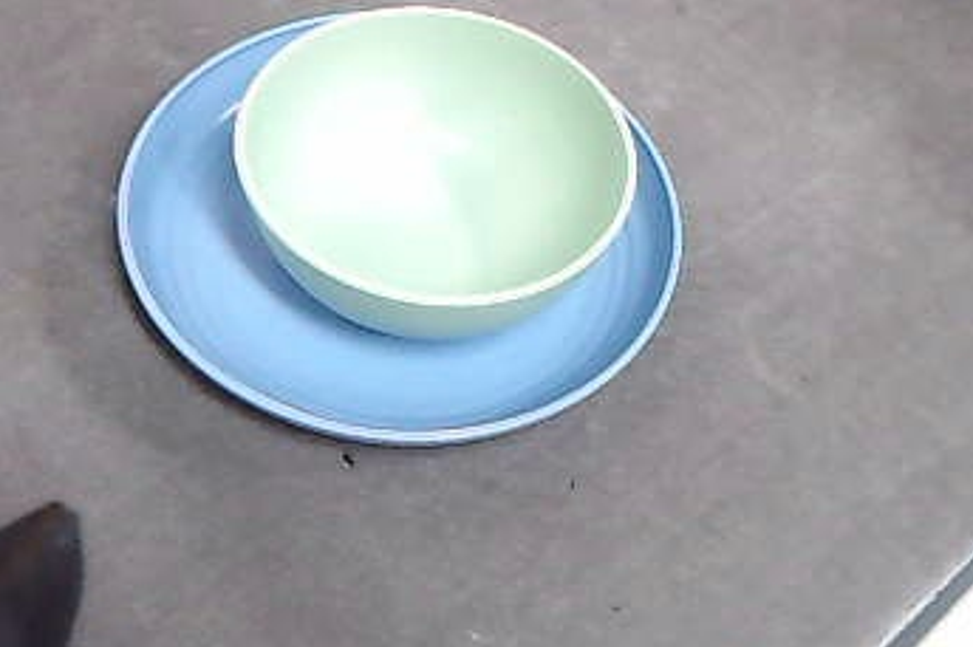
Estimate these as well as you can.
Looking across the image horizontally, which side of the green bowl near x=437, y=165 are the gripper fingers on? Right
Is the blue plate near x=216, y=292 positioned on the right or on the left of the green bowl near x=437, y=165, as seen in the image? Left
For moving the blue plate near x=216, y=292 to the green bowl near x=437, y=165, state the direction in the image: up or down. Up
